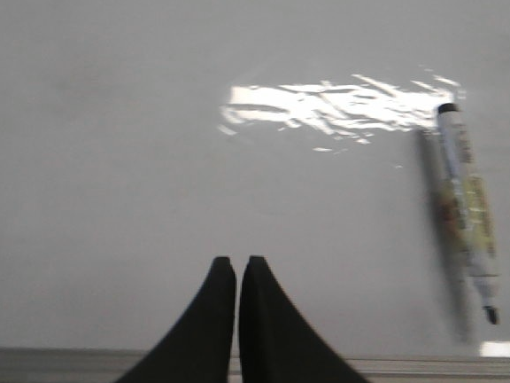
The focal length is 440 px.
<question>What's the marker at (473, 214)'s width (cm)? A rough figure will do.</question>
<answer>about 2 centimetres</answer>
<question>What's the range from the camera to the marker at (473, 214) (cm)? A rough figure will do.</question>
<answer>about 24 centimetres</answer>
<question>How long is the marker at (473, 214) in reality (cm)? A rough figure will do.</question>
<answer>about 13 centimetres</answer>
